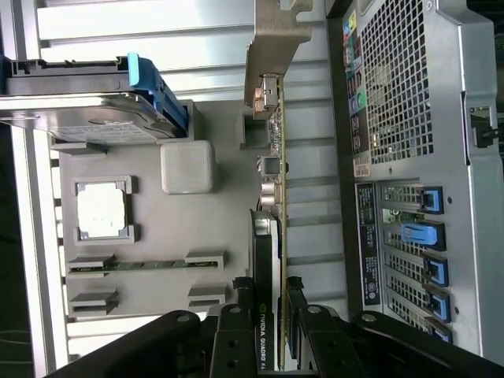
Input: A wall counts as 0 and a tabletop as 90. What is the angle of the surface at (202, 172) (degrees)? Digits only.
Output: 87
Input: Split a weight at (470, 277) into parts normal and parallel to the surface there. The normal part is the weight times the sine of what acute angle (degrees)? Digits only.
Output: 0
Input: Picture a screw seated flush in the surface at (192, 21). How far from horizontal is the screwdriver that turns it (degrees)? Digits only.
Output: 90
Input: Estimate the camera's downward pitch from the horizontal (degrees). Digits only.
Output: 88
